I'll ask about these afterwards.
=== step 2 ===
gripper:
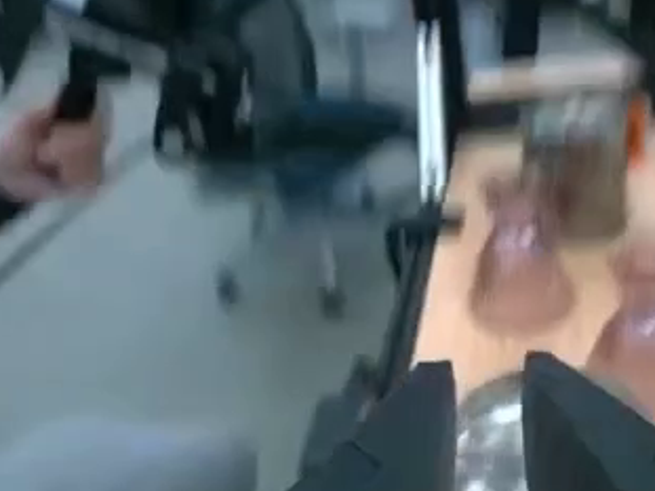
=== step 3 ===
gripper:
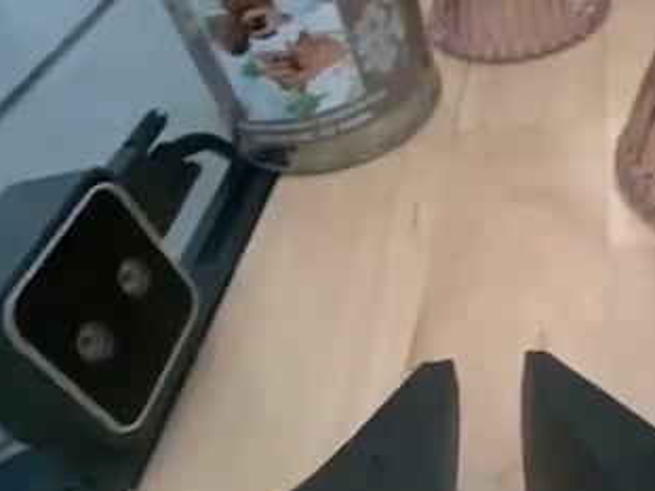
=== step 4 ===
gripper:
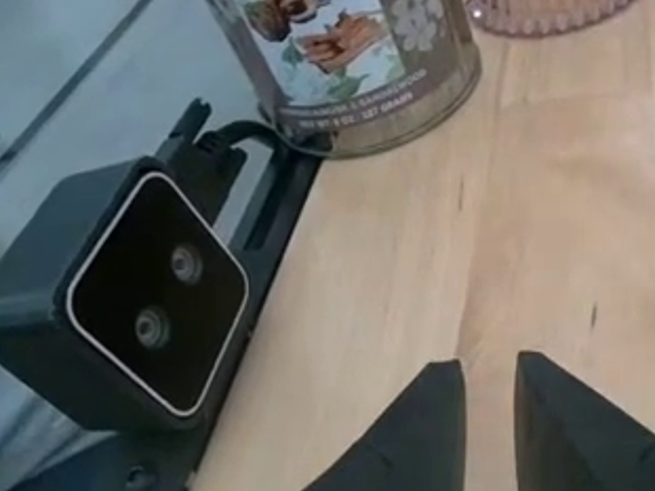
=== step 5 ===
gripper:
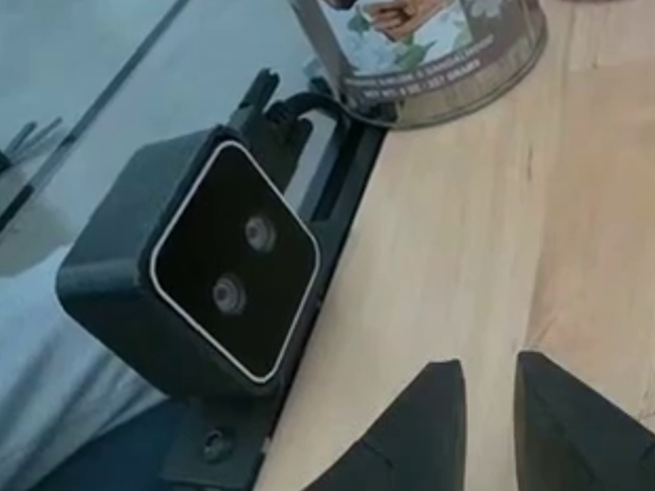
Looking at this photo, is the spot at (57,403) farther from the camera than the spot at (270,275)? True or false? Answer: true
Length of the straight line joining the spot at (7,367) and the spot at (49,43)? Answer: approximately 2.62 meters
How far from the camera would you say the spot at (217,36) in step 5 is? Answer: approximately 2.29 meters
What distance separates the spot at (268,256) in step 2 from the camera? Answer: approximately 2.11 meters
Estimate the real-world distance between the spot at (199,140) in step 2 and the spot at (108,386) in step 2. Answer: approximately 1.19 meters
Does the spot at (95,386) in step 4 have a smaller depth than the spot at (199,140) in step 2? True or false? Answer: true
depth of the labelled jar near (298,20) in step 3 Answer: approximately 0.19 meters
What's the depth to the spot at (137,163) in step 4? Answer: approximately 0.16 meters
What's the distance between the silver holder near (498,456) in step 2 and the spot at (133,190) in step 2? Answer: approximately 2.70 meters
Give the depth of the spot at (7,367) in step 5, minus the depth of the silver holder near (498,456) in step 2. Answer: 0.36 meters
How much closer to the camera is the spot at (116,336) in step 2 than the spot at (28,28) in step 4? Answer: 1.00 meters
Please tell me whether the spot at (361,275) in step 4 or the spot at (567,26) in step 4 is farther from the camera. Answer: the spot at (567,26) in step 4
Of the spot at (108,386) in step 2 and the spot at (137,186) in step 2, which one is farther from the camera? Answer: the spot at (137,186) in step 2
